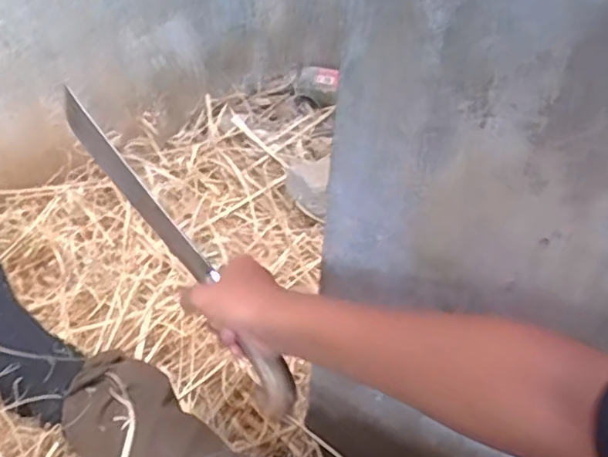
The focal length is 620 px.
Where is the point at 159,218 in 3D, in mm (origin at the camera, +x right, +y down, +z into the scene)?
(-139, -10, 591)

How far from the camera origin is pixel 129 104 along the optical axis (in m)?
1.07

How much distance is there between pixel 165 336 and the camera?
83.0cm

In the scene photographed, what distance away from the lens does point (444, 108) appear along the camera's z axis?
414 mm

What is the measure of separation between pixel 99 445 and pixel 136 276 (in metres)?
0.29

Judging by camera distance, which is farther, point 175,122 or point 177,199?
point 175,122

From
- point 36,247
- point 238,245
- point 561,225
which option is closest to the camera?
point 561,225

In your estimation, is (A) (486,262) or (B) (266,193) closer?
(A) (486,262)

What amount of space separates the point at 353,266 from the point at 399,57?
7.95 inches

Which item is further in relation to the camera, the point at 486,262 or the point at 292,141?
the point at 292,141

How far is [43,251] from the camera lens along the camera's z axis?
0.89 meters

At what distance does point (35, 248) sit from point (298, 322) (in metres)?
0.56

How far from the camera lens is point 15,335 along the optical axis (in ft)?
2.37

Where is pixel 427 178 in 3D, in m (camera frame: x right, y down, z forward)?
(0.092, -0.037, 0.455)

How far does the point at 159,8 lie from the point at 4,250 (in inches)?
18.79

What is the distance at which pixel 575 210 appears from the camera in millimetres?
401

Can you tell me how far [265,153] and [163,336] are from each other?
0.47 metres

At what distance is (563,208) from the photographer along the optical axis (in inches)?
15.94

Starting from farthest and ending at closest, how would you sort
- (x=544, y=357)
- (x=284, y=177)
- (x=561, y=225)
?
(x=284, y=177)
(x=561, y=225)
(x=544, y=357)

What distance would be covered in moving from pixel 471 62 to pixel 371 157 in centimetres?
11.5

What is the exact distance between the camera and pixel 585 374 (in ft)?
1.16

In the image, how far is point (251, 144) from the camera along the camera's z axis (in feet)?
3.92

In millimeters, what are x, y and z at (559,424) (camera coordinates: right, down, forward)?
(149, 114, 359)
